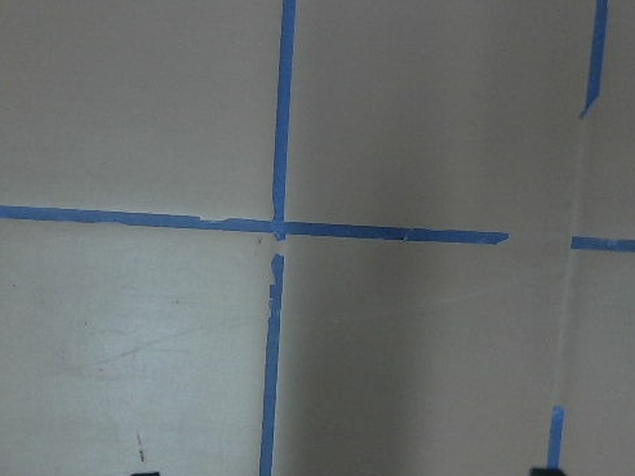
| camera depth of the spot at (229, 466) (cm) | 48.5 |
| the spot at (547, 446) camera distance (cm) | 49.9 |
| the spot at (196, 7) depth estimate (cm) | 46.6 |
